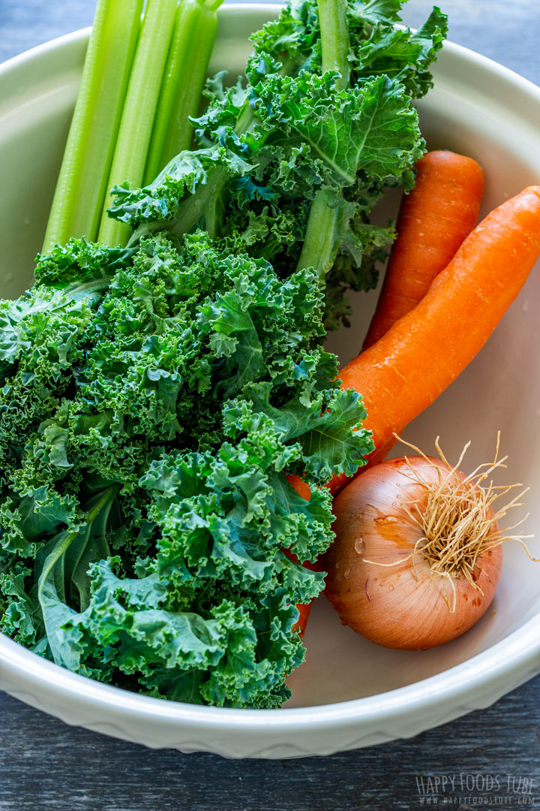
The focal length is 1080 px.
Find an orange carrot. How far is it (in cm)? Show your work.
Location: (428, 233)
Opposite edges: (365, 348), (464, 156)
Apparent span = sqrt((464 - 365)**2 + (348 - 156)**2) = 216 px
Physical span ~ 10.1 cm
Depth = focal length * physical span / apparent span = 1080 * 10.1 / 216 = 50.5 cm
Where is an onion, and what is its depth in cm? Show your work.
Location: (416, 551)
Opposite edges: (369, 639), (497, 443)
Apparent span = sqrt((497 - 369)**2 + (639 - 443)**2) = 234 px
Physical span ~ 9.5 cm
Depth = focal length * physical span / apparent span = 1080 * 9.5 / 234 = 43.8 cm
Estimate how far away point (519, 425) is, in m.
0.49
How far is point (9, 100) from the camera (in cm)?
48.4
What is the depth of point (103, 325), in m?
0.41
